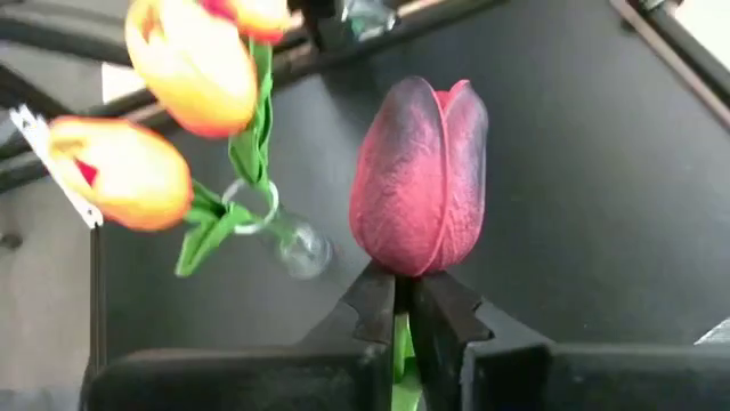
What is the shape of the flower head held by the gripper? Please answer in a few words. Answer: Oval, like a closed bud
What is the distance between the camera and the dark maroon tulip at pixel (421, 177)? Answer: 8.7 cm.
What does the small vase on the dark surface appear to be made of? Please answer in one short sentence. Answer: It appears to be made of clear glass or plastic.
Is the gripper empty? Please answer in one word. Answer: No
